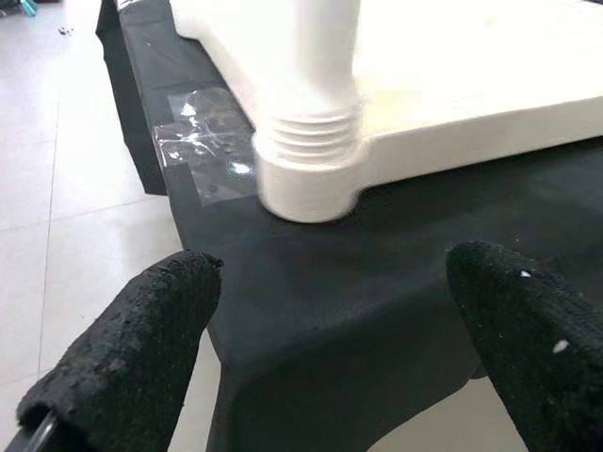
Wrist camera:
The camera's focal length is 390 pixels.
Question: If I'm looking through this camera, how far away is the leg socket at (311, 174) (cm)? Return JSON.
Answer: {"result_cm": 17.5}

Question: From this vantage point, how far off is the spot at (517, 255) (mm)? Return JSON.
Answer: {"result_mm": 85}

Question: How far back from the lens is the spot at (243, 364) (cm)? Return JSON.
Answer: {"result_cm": 13.9}

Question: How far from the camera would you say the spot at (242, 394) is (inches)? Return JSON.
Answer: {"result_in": 5.7}

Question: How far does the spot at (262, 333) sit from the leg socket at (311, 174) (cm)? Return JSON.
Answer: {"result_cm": 7.3}

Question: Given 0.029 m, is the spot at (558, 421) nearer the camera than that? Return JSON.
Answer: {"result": false}

